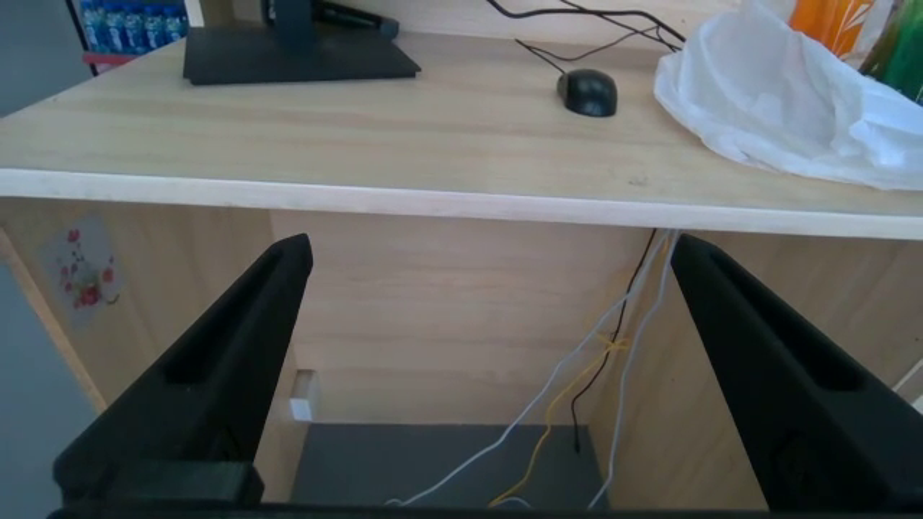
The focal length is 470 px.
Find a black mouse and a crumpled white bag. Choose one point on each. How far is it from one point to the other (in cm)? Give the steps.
Black mouse: at (587, 94), depth ≈ 44.7 cm
Crumpled white bag: at (773, 94), depth ≈ 36.0 cm
Offset in the image plane ≈ 12.5 cm
Depth offset = 44.7 - 36.0 = 8.7 cm
Straight-line distance = √(offset in the image plane² + depth offset²) = √(12.5² + 8.7²) = 15.2 cm
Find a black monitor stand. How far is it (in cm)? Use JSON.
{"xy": [296, 54], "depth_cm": 49.4}
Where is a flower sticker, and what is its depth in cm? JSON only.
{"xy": [84, 267], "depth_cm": 43.9}
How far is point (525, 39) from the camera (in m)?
0.687
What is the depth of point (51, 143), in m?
0.320
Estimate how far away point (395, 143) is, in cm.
35.8
